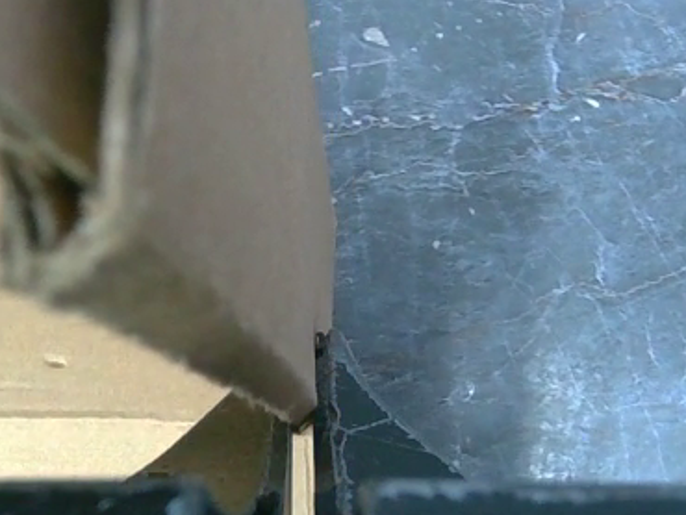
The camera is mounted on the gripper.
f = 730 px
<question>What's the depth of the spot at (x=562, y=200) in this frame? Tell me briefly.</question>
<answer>Depth: 235 mm.</answer>
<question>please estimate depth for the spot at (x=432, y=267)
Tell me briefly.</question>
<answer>Maybe 243 mm.</answer>
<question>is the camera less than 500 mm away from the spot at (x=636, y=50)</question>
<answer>Yes.</answer>
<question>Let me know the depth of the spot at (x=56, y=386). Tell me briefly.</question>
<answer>Maybe 212 mm.</answer>
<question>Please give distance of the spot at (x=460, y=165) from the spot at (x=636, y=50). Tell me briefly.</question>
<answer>Estimated: 65 mm.</answer>
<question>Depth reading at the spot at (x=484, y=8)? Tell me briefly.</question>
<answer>Looks like 243 mm.</answer>
